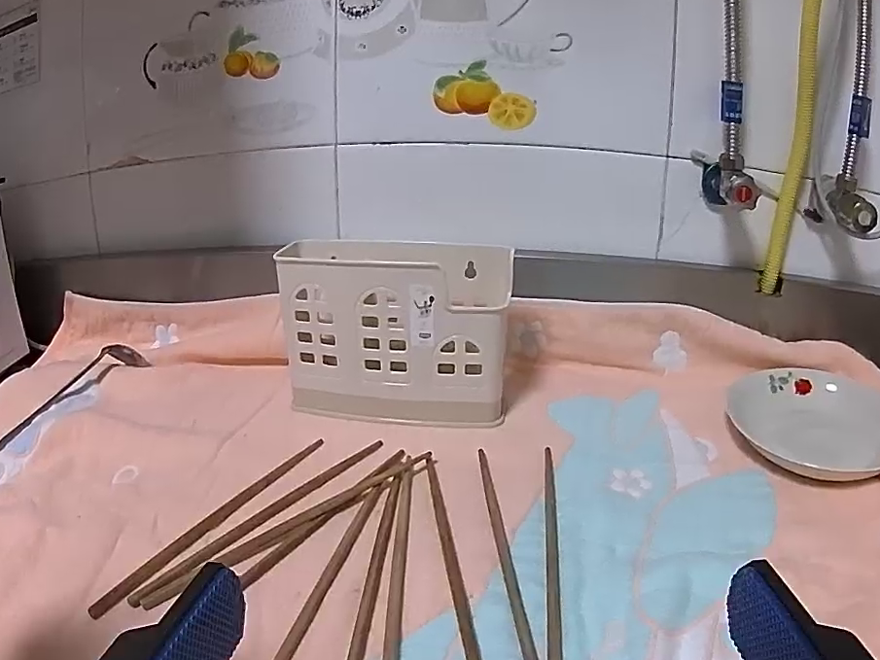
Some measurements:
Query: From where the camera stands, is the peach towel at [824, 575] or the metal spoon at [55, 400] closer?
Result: peach towel
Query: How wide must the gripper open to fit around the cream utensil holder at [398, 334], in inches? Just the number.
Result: 7.4
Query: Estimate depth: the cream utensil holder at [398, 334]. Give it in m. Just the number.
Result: 0.475
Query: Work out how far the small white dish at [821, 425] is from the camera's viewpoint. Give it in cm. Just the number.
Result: 49.9
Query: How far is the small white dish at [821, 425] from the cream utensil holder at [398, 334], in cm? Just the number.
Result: 39.4
